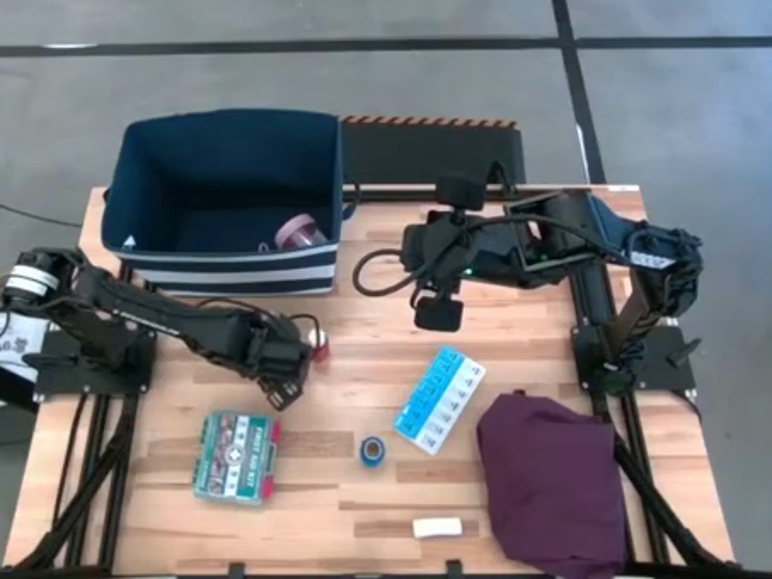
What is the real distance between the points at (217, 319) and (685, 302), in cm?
59.1
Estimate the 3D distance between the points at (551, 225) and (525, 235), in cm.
2.5
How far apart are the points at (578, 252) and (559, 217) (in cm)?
3.8
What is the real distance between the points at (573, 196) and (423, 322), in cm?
21.9
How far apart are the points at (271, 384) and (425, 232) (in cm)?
45.2
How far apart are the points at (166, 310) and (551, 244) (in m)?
0.480
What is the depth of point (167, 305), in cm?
71.0
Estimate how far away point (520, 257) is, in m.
0.515
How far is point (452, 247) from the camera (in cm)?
51.2
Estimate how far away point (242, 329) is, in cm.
75.5
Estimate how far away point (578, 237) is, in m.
0.495
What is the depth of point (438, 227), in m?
0.532
